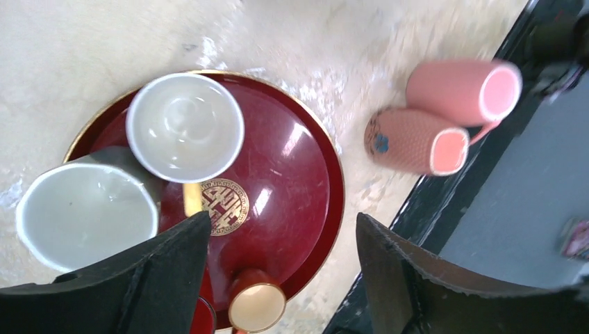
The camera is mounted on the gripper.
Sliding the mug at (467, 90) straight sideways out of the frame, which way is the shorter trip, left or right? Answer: right
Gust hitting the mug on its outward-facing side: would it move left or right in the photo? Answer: left
